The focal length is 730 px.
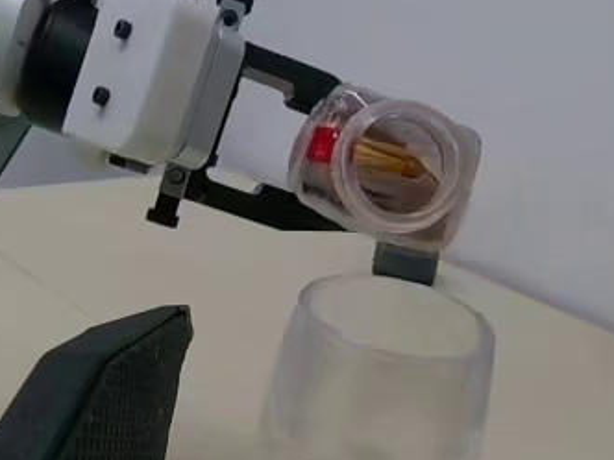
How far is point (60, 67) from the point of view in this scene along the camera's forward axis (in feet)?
0.799

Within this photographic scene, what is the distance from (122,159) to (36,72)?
0.048 metres

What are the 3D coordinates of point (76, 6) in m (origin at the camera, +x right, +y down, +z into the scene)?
(-0.076, -0.074, 0.250)

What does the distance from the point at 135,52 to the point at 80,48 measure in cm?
5.0

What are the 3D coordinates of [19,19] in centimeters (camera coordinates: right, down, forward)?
(-9.0, -6.6, 23.9)

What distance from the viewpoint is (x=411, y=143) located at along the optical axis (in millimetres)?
216

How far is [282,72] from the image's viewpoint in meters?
0.266

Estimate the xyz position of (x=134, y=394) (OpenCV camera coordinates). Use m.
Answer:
(-0.019, 0.018, 0.080)

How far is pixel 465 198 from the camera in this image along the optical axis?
0.713 ft

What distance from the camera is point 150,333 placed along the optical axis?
0.088 m

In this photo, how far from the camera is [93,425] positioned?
2.76 inches

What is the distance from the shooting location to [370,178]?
0.221 metres

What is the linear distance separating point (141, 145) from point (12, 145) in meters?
0.740

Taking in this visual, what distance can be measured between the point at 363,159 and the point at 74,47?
0.336ft

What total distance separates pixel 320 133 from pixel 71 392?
0.163 m

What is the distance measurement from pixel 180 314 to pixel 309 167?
0.435ft

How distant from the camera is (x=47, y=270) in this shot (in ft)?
1.912

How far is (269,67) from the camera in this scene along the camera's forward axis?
264mm
